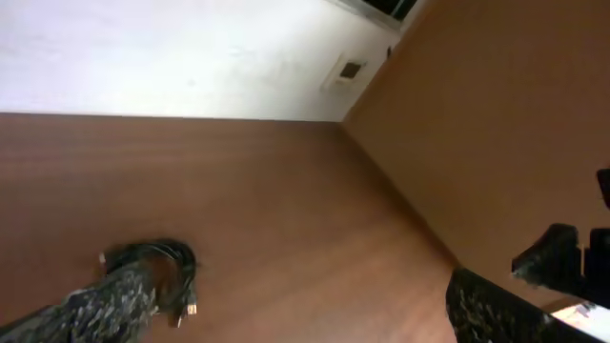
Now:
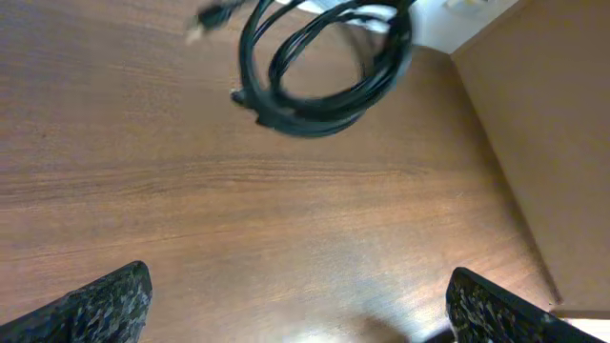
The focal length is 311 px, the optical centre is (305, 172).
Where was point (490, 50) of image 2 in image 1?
[370, 114]
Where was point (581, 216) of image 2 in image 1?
[486, 231]
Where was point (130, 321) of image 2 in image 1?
on the gripper
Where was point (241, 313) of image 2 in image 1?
out of view
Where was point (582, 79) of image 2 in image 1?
[442, 123]
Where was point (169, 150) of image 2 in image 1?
hidden
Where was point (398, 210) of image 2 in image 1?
[334, 281]
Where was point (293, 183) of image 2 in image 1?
[222, 293]
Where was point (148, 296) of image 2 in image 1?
on the gripper
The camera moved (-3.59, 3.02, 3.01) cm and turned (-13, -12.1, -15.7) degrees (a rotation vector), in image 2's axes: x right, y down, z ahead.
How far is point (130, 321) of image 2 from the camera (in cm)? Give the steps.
Same point in image 1: it moves with the camera, so can't triangulate
Estimated depth ≈ 8.3 cm
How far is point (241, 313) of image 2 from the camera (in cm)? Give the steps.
Same point in image 1: out of view, so can't triangulate
Estimated depth ≈ 40.0 cm
